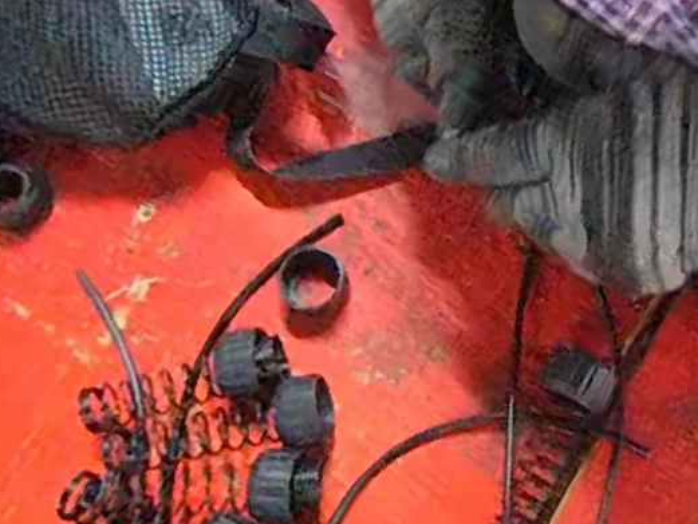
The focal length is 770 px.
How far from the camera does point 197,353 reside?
39.1 cm

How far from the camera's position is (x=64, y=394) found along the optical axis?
40.2 cm

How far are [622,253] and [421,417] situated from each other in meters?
0.14

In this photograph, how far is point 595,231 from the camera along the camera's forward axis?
0.856 feet

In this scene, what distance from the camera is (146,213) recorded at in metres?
0.42

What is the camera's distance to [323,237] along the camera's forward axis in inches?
15.62

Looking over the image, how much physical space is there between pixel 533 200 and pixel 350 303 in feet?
0.45

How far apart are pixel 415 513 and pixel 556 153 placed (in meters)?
0.18

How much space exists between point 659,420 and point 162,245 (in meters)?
0.26

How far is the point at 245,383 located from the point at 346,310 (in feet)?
0.20

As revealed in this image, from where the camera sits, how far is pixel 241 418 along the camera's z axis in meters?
0.36

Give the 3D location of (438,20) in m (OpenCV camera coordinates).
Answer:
(0.036, -0.094, 0.297)

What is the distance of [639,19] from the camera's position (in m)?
0.27

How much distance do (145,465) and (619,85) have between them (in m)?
0.26

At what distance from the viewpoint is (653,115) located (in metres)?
0.25

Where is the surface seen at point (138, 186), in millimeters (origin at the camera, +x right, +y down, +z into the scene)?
(-105, -39, 431)

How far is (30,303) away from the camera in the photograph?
0.42 m

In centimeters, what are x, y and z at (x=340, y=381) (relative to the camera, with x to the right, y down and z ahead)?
(-0.1, 5.6, 37.3)
